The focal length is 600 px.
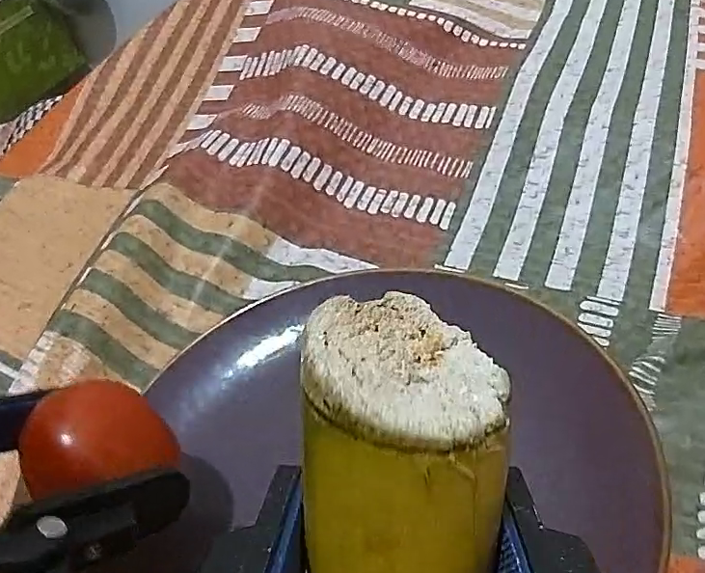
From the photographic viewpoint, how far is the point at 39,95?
130.2 cm

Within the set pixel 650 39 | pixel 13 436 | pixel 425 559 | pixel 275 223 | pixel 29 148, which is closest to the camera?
pixel 425 559

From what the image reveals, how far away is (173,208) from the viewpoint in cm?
29.4

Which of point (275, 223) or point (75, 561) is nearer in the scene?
point (75, 561)

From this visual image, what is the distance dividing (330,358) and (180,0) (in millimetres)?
433

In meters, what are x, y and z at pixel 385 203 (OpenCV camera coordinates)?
(0.016, -0.042, 0.300)

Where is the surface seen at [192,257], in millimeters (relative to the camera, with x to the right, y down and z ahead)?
(-78, -15, 284)

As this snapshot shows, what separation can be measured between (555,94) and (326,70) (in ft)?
0.426

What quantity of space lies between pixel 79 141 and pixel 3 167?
75 mm

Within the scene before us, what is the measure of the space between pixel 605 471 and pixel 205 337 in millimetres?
159

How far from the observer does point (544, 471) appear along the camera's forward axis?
16.9 cm

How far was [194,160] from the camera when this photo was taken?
12.33 inches

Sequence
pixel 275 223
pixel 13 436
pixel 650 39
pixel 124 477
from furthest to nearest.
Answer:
pixel 650 39 > pixel 275 223 > pixel 13 436 > pixel 124 477

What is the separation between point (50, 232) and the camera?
1.115ft

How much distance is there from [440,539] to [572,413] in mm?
110

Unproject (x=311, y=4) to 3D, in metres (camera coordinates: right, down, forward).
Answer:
(-0.029, -0.184, 0.358)

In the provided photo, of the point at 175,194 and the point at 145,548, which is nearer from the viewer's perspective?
the point at 145,548

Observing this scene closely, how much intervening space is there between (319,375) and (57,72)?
158.6cm

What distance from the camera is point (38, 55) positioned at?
127.0 cm

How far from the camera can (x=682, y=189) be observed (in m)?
0.251

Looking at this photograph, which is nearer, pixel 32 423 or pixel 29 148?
pixel 32 423

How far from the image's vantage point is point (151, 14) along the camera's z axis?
1338 mm

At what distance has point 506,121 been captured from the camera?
307mm
